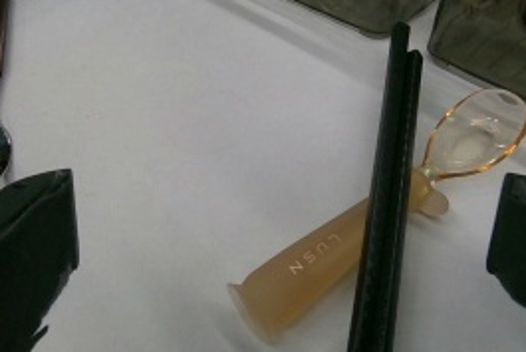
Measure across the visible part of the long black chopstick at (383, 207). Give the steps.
True size ≈ 1.1 cm
Endpoints: (370, 206), (406, 211)
Size in pixels = √((406 - 370)² + (211 - 206)²) = 36 px
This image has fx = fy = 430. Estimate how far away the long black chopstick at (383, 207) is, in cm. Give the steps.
Distance from the camera = focal length × true size / size in pixels = 430 × 1.1 / 36 = 13.1 cm
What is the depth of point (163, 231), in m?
0.16
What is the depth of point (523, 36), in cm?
16.5
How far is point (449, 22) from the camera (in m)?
0.19
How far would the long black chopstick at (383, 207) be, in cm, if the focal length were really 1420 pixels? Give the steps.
Distance from the camera = focal length × true size / size in pixels = 1420 × 1.1 / 36 = 43.4 cm
